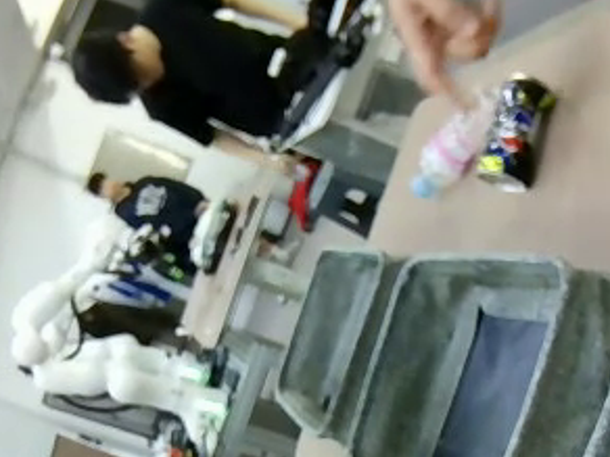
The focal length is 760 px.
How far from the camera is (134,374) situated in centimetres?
243.1

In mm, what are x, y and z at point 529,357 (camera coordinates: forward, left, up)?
(614, -188, -106)

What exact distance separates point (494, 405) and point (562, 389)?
0.176 m

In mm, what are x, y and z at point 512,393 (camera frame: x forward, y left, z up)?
(615, -175, -136)

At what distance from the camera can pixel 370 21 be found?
1.864 metres

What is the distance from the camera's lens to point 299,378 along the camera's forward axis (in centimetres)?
106.7

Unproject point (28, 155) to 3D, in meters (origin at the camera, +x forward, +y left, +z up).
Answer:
(5.478, 2.067, 0.581)

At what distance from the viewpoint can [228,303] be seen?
91.07 inches

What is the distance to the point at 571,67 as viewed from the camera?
74.4 cm

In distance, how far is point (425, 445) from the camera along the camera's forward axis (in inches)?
28.15

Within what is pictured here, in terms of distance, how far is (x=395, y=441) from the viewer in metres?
0.723

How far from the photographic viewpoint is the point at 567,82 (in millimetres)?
742

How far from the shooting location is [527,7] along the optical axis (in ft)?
9.860
